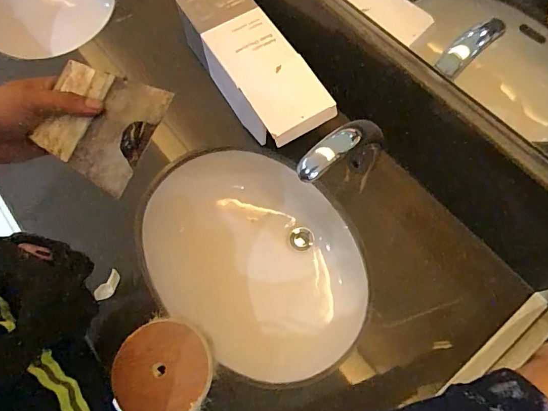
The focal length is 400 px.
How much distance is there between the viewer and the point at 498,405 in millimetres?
356

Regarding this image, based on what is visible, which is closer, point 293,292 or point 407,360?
point 407,360

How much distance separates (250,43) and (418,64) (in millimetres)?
295

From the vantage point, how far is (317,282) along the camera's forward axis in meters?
0.828

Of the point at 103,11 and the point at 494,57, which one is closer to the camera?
the point at 494,57

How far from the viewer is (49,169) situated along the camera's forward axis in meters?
0.713

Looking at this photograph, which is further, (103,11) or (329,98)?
(103,11)

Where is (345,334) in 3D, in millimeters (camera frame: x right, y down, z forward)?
(134, 243, 762)

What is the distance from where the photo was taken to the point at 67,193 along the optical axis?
71.9 centimetres

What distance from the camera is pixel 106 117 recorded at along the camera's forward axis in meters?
0.378

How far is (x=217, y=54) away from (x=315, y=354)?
1.846 feet

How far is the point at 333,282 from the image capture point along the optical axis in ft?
2.708

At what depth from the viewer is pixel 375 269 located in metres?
0.698

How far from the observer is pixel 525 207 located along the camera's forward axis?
0.626 metres

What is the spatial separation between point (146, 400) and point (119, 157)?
34.8cm

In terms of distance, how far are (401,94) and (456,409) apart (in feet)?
1.631

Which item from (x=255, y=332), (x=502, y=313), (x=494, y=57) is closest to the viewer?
(x=502, y=313)

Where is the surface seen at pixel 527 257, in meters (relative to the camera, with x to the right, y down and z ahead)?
(0.398, 0.081, 0.631)

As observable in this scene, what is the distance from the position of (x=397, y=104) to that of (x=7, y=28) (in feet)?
3.621

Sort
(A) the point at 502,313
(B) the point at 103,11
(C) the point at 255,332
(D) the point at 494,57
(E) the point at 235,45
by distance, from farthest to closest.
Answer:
(B) the point at 103,11 > (D) the point at 494,57 > (C) the point at 255,332 > (E) the point at 235,45 > (A) the point at 502,313

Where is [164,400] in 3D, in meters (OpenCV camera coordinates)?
(-0.146, 0.260, 0.540)

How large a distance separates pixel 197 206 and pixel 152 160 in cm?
13.7

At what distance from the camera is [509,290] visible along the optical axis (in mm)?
633
